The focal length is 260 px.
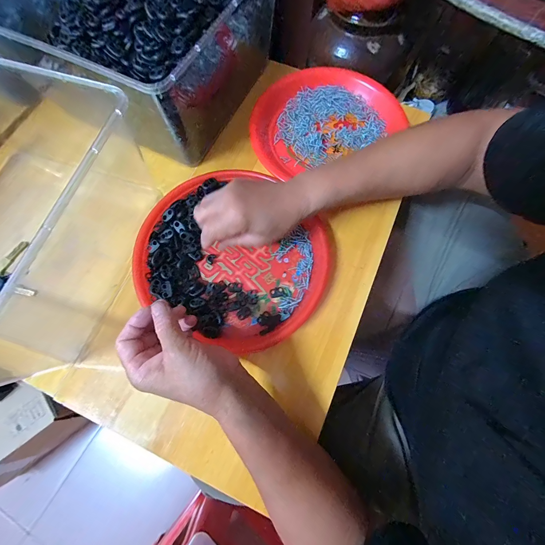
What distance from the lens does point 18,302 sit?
330 mm

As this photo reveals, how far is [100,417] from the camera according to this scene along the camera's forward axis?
0.934 ft

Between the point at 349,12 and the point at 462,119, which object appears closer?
the point at 462,119

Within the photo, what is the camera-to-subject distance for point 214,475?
0.281 meters

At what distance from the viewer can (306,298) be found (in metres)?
0.330

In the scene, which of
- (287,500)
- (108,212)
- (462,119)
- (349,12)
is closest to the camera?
(287,500)

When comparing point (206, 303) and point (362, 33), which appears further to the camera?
point (362, 33)

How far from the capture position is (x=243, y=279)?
1.111ft

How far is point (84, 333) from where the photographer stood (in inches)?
12.59

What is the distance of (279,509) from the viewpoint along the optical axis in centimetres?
22.8

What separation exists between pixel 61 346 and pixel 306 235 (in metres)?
0.334

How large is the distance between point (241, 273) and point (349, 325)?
154 mm

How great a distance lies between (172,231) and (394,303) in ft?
1.409

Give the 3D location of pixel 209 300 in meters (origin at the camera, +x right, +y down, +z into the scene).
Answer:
(-0.079, 0.036, 0.329)

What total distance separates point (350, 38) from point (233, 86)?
1.994ft

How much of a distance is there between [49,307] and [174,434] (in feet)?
0.734

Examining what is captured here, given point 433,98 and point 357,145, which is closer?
point 357,145

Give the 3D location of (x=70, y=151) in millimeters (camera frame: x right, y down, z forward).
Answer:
(-307, -184, 397)

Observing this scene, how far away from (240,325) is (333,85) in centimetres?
40.6

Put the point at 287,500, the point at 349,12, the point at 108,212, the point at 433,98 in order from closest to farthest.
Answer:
the point at 287,500, the point at 108,212, the point at 349,12, the point at 433,98

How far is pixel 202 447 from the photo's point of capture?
0.299 metres

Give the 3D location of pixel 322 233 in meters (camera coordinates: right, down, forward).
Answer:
(0.065, -0.051, 0.338)

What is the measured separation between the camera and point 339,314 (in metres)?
0.336
